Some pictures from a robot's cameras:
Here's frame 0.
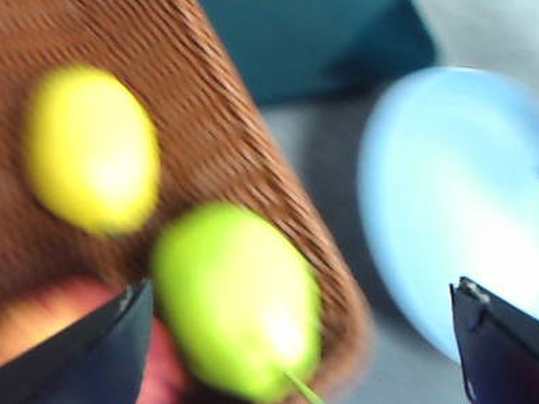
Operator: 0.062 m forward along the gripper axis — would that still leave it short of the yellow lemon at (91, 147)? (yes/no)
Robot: Yes.
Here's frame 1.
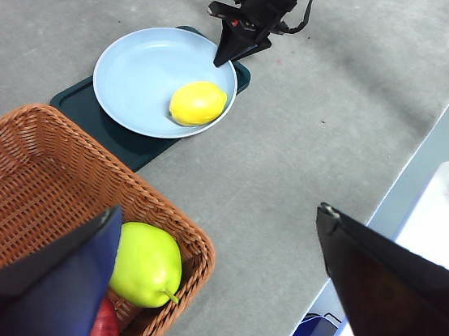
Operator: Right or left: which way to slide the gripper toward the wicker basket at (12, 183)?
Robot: Left.
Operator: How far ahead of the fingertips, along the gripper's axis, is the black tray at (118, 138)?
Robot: Roughly 0.352 m.
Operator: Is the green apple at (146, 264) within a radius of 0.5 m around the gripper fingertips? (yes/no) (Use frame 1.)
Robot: Yes.
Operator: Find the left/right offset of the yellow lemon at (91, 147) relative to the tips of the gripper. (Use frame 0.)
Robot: Left 0.095 m.
